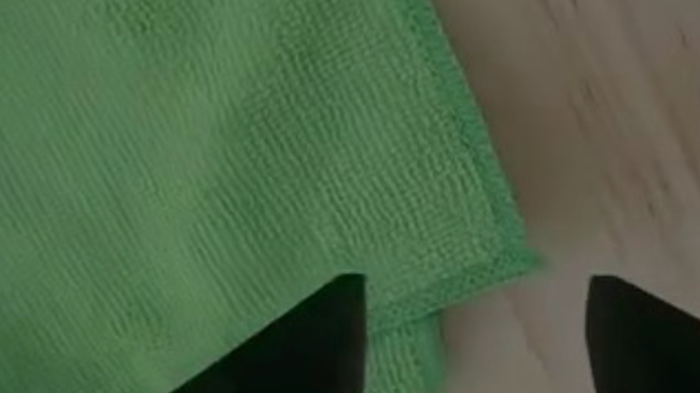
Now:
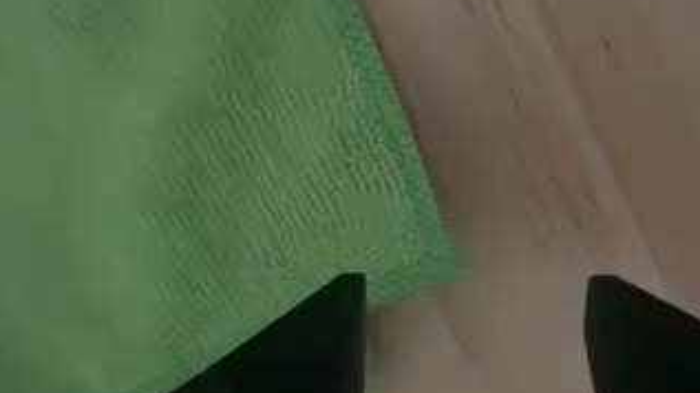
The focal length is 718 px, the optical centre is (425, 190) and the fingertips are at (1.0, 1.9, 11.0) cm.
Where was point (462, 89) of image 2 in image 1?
[536, 82]
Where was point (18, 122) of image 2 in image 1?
[77, 124]
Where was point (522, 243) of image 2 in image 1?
[596, 239]
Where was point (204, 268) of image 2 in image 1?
[270, 269]
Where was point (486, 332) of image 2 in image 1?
[559, 330]
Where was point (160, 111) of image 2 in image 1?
[224, 110]
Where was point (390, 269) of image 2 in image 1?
[467, 268]
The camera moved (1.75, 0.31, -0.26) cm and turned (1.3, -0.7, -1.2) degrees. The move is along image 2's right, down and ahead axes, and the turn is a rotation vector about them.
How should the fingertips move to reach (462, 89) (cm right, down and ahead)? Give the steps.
In image 1: (536, 82)
Lens distortion: small
Without the rotation = (536, 82) rotated by (-1.3, 0.7, 1.2) degrees = (547, 101)
Parallax in x = 547 − 462 = 85 px
Pixels from centre = 547 − 425 = 122 px
Depth = (focal length × move right − pixels from centre × move ahead) ÷ parallax = (718 × 1.75 − 122 × (-0.26)) ÷ 85 = (1256.5 − (-31.72)) ÷ 85 = 1288.22 ÷ 85 = 15.2 cm
Right of the camera = (x − centre x) × depth ÷ focal length = (462 − 425) × 15.2 ÷ 718 = 0.8 cm
Down from the camera = (y − centre y) × depth ÷ focal length = (89 − 190) × 15.2 ÷ 718 = -2.1 cm
From the fingertips = (right, down, depth) − fingertips = (0.8, -2.1, 15.2) − (1.0, 1.9, 11.0) = (-0.2, -4.0, 4.2) cm
If I closed now, would that point be between the fingertips? no
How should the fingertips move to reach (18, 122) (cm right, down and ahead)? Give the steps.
In image 1: (77, 124)
Lens distortion: small
Without the rotation = (77, 124) rotated by (-1.3, 0.7, 1.2) degrees = (90, 134)
Parallax in x = 90 − 18 = 72 px
Pixels from centre = 90 − 425 = -335 px
Depth = (focal length × move right − pixels from centre × move ahead) ÷ parallax = (718 × 1.75 − (-335) × (-0.26)) ÷ 72 = (1256.5 − 87.1) ÷ 72 = 1169.4 ÷ 72 = 16.2 cm
Right of the camera = (x − centre x) × depth ÷ focal length = (18 − 425) × 16.2 ÷ 718 = -9.2 cm
Down from the camera = (y − centre y) × depth ÷ focal length = (122 − 190) × 16.2 ÷ 718 = -1.5 cm
From the fingertips = (right, down, depth) − fingertips = (-9.2, -1.5, 16.2) − (1.0, 1.9, 11.0) = (-10.2, -3.4, 5.2) cm
If I closed now, would that point be between the fingertips? no
